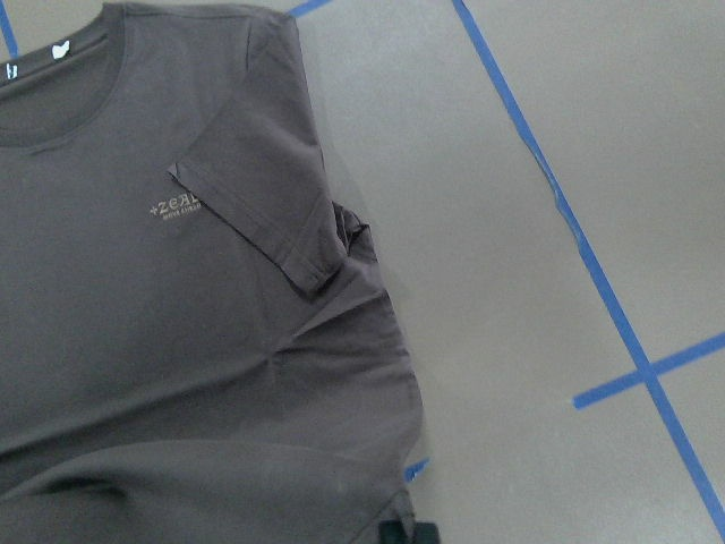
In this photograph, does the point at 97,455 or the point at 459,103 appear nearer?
the point at 97,455

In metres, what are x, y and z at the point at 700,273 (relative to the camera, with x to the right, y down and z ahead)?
(0.256, 0.003, 0.397)

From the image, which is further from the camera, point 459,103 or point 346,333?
point 459,103

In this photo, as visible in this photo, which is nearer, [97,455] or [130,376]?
[97,455]

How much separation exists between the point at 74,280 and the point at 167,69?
0.206 metres

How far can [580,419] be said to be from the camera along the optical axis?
39.1 centimetres

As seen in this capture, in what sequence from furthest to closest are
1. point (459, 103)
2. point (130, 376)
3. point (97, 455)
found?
point (459, 103) > point (130, 376) > point (97, 455)

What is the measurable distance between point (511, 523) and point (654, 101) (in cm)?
34.8

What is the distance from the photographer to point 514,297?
0.411m

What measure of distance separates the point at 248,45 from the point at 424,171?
0.649 ft

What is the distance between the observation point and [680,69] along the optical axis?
42.2cm

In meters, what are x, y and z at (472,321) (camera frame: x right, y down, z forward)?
(0.086, 0.040, 0.411)

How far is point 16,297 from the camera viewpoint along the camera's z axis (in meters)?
0.442

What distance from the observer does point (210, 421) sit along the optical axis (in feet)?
1.312

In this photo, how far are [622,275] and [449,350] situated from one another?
0.145 m

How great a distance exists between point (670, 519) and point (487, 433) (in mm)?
139

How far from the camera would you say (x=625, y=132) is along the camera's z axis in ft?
1.378

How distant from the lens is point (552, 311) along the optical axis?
1.330 ft

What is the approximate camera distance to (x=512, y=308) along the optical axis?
0.409 metres

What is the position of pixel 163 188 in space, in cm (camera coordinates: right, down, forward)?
(-17.2, -7.0, 45.0)

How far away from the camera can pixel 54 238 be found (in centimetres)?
45.4

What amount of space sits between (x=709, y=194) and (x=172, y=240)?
1.410 ft

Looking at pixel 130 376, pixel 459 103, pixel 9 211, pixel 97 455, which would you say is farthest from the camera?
pixel 9 211
